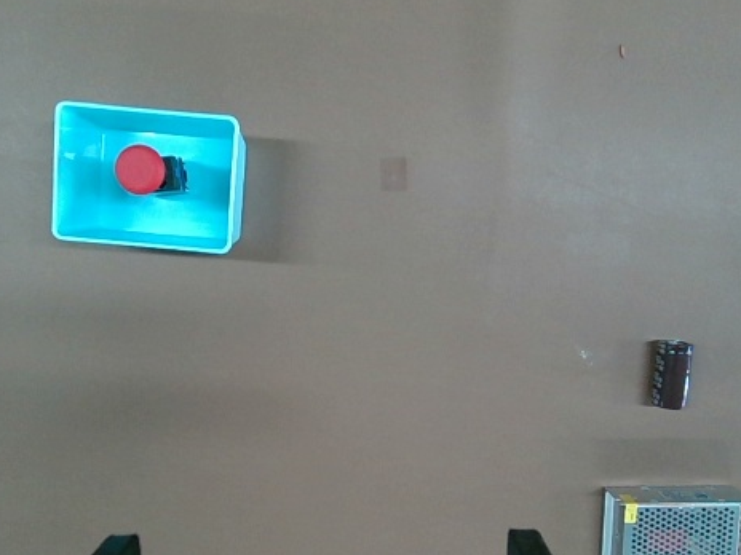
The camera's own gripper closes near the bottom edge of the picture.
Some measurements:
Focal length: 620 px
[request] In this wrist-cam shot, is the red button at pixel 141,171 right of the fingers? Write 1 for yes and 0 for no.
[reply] 0
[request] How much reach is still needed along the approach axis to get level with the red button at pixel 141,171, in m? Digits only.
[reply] 0.326
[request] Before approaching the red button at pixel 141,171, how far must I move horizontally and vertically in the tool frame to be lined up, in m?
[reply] 0.165 to the left / 0.144 up
